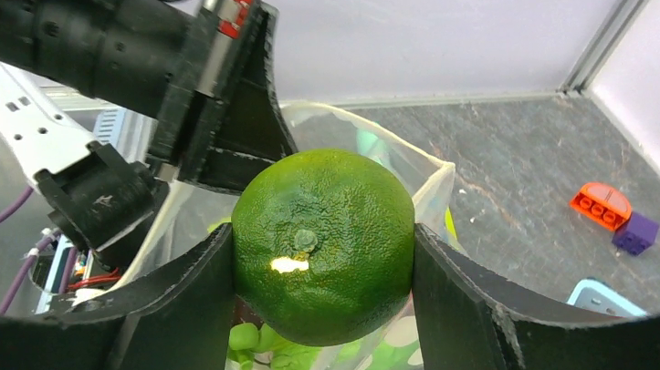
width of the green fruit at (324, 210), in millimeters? 58
